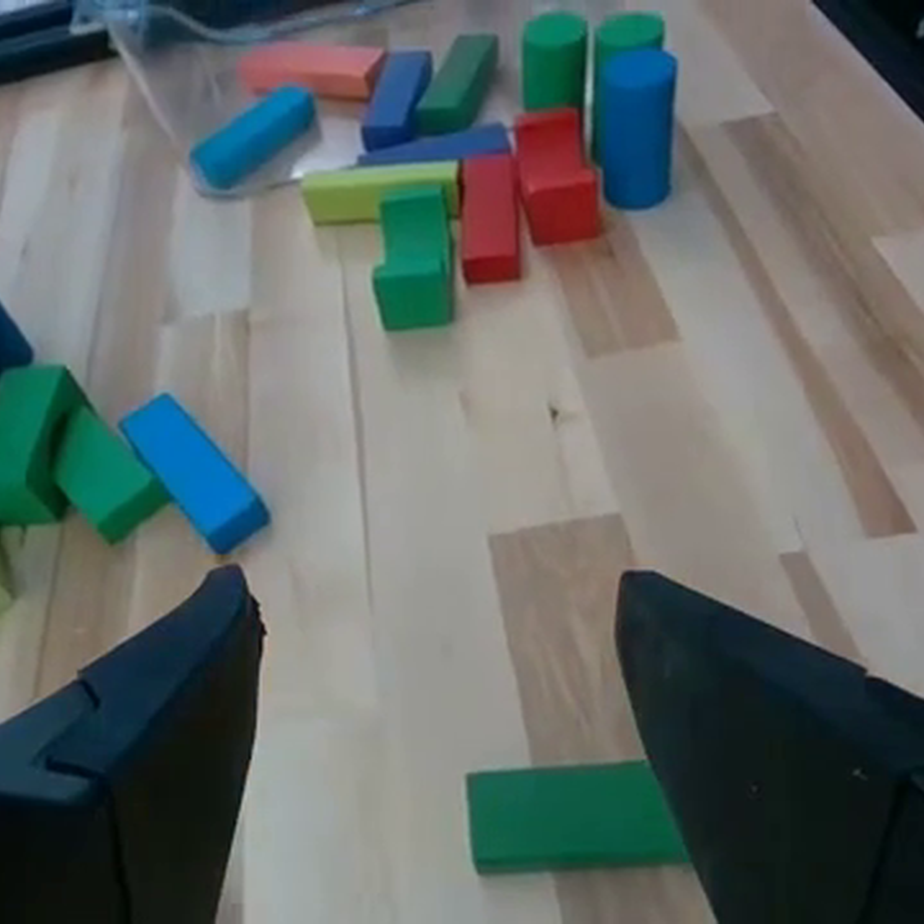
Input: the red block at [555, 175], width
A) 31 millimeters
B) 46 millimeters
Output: A)
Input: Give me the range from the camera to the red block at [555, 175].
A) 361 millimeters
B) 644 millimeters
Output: A)
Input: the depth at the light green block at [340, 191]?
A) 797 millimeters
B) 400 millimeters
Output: B)
